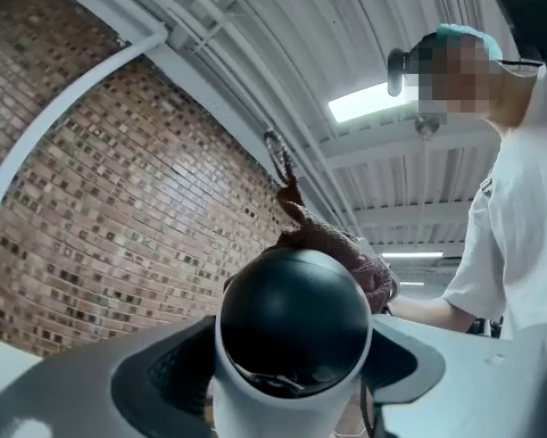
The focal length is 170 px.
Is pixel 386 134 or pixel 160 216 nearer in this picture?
pixel 160 216

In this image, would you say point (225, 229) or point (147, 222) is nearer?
point (147, 222)

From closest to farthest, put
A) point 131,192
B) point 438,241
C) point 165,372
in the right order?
point 165,372 → point 131,192 → point 438,241

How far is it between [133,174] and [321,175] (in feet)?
6.133

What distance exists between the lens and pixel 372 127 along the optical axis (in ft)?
5.201

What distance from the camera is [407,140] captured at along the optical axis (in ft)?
4.143

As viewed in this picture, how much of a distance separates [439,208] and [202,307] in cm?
341.3

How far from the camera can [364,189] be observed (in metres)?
2.493

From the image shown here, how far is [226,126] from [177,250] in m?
1.150

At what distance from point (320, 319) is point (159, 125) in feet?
4.759

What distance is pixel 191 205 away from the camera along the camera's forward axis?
1.202 metres

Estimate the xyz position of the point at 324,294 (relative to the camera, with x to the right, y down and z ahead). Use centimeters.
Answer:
(2.7, 4.0, 8.5)

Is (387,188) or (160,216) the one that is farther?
(387,188)

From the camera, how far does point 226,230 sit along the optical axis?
1418 mm

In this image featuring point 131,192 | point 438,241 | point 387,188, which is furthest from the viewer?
point 438,241

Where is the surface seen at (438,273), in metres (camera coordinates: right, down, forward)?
(4.244, 1.337, 3.186)

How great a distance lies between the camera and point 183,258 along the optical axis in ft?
3.652

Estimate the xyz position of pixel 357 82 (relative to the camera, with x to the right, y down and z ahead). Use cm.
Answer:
(74.4, -127.6, 126.2)

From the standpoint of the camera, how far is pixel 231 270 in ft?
4.612

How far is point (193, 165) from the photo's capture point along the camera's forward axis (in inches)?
48.59

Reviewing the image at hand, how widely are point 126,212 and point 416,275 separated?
219.12 inches

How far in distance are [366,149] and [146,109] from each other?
6.221 ft

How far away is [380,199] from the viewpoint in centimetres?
257.2
